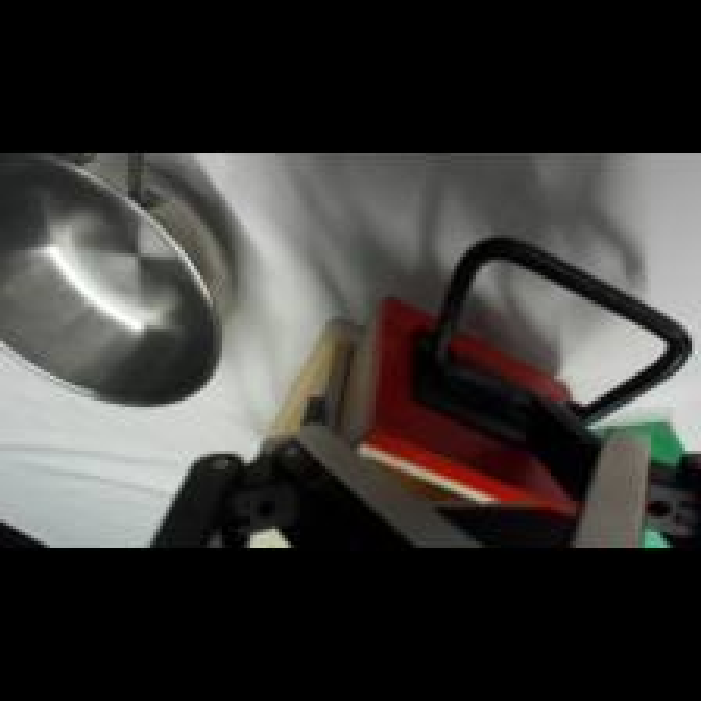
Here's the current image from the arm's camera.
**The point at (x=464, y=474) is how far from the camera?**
I'd estimate 14.8 centimeters.

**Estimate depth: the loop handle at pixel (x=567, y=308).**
19.2 centimeters.

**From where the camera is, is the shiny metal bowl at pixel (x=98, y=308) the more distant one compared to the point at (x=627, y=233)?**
yes

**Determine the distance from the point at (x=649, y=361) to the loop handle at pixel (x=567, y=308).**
Around 5.9 centimeters.

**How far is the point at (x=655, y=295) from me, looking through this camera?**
I'd say 18.2 centimeters.

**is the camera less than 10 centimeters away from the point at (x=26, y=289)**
no

